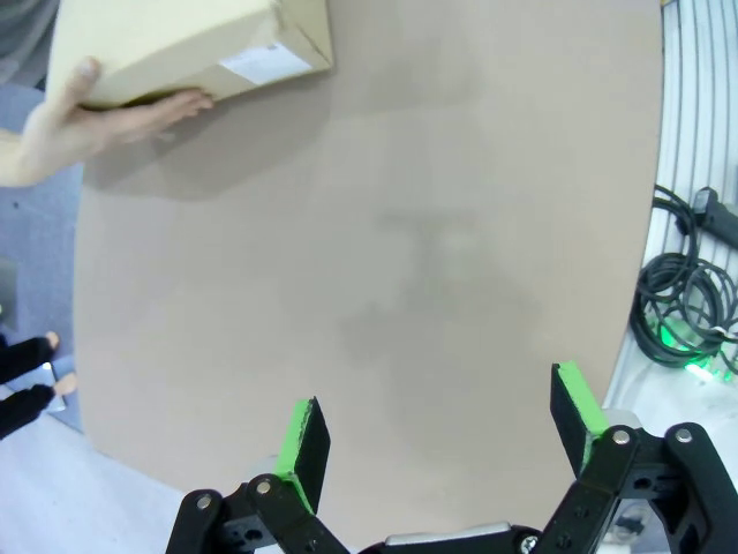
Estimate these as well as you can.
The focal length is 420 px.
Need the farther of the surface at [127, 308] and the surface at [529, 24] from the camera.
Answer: surface at [127, 308]
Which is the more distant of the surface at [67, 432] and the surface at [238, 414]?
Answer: surface at [67, 432]
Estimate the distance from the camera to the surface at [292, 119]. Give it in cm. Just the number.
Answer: 35.9
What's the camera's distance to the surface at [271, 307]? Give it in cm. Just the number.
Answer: 38.6
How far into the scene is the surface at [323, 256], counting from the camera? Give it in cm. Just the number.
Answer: 37.3
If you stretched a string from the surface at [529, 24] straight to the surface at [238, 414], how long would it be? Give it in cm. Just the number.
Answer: 48.2
